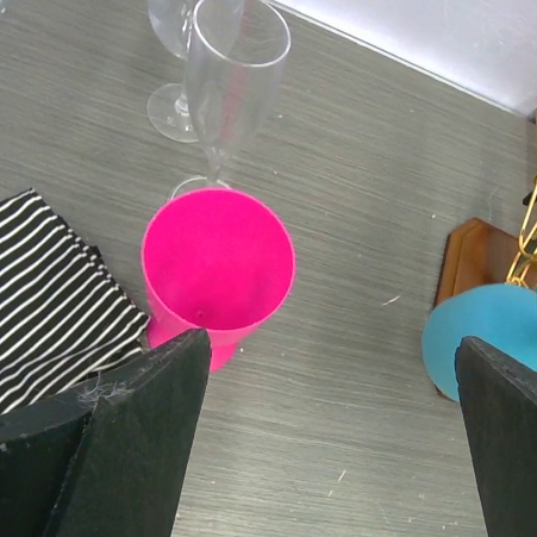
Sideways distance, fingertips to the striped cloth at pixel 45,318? From here, 217 millimetres left.
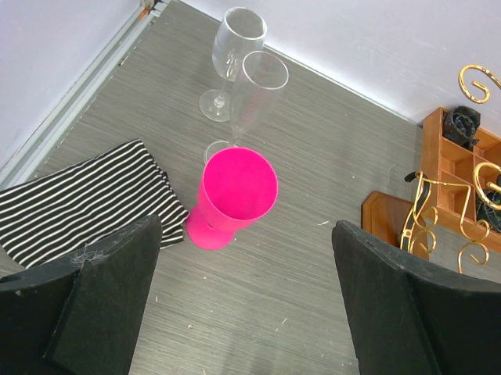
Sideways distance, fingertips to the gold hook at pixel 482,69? From here, 264 millimetres right.
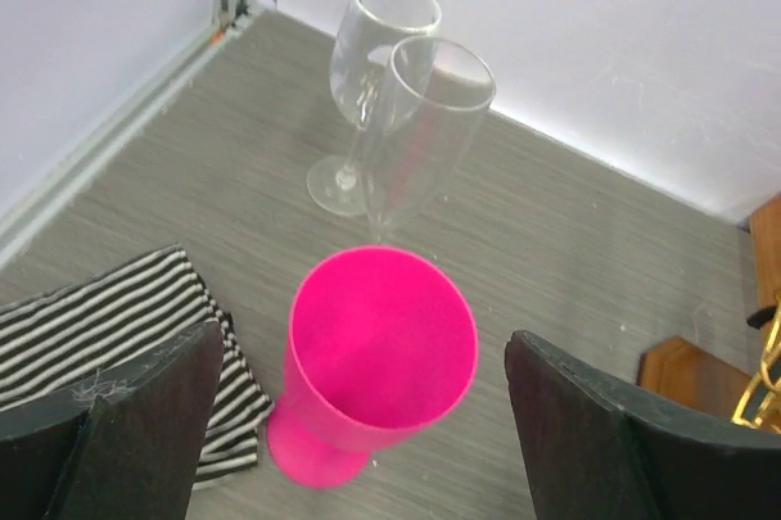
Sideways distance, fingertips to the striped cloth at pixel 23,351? From here, 215 millimetres left.
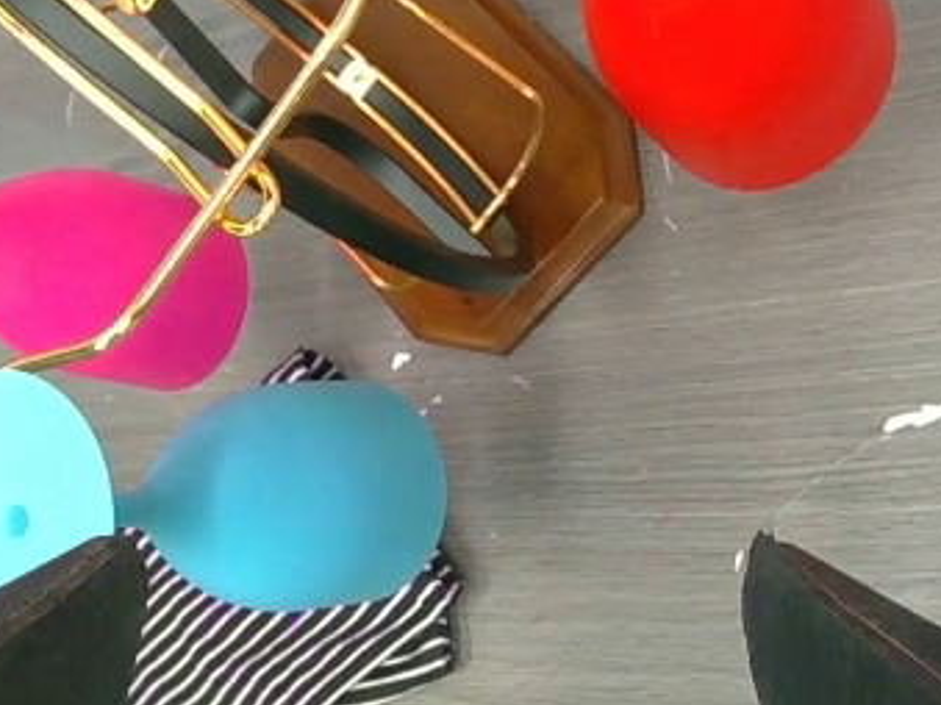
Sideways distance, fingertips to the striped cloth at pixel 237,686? From here, 109 millimetres left.
